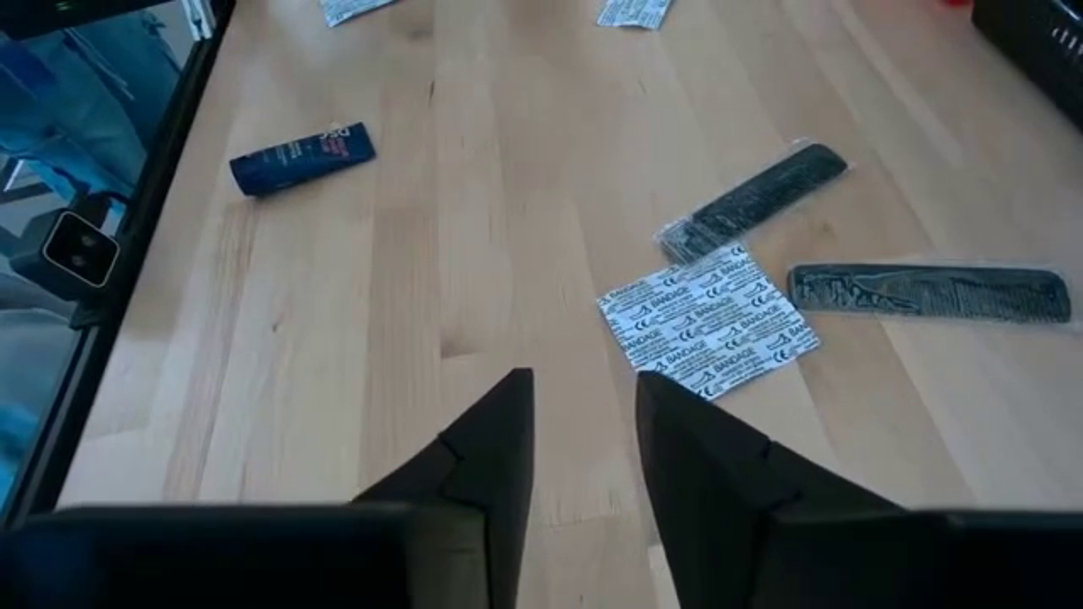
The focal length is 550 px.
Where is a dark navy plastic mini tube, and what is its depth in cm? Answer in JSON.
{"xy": [298, 161], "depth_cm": 41.1}
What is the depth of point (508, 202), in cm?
37.3
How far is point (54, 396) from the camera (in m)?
0.35
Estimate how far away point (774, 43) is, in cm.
40.9
